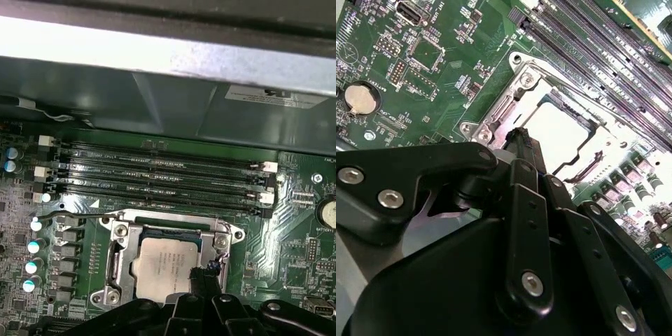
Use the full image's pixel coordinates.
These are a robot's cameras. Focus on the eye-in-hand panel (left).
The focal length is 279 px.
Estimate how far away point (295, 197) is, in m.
0.201
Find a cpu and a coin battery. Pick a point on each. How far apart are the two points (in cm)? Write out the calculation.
Cpu: pixel (166, 269), depth ≈ 18.9 cm
Coin battery: pixel (332, 213), depth ≈ 19.5 cm
Gap across the image ≈ 12.3 cm
Depth gap = 19.5 - 18.9 = 0.6 cm
Straight-line distance = √(gap across the image² + depth gap²) = √(12.3² + 0.6²) = 12.3 cm
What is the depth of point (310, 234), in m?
0.201
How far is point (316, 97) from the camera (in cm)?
8.8
